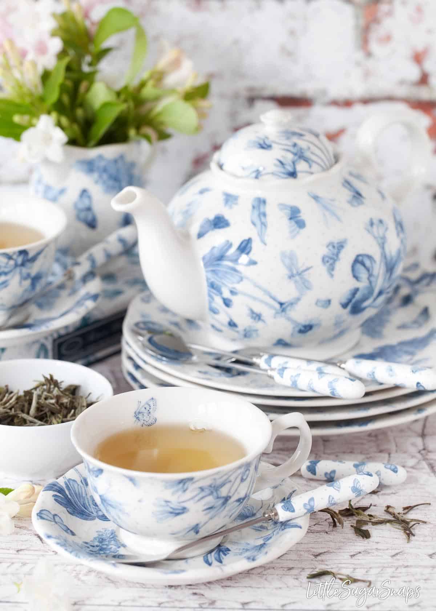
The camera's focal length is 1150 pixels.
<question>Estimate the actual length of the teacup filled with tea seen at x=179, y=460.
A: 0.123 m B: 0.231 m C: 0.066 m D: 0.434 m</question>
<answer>A</answer>
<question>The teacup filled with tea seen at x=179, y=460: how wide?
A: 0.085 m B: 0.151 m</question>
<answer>A</answer>
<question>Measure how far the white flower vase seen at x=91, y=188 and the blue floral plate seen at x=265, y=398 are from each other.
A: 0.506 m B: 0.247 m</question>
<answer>B</answer>
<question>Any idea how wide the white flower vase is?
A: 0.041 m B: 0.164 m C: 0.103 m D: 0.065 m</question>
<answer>C</answer>
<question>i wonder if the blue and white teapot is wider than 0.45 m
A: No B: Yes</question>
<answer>A</answer>
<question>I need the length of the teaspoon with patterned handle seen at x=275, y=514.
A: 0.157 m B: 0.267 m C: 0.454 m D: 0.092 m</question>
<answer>A</answer>
